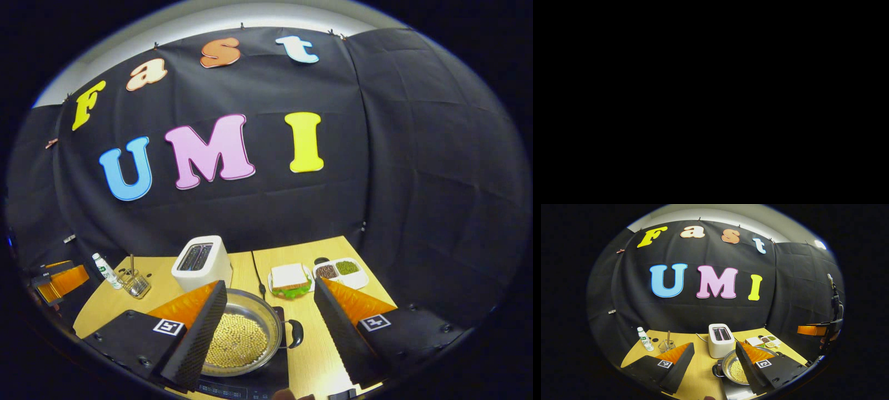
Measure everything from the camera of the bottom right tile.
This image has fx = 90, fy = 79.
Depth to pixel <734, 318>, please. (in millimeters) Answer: 832
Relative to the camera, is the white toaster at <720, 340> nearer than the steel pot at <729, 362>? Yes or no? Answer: No
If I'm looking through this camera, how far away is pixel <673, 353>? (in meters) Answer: 0.094
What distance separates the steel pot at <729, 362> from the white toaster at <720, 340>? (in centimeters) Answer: 15.1
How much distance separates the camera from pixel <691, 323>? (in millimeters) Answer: 764
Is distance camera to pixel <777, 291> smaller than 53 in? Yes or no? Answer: Yes
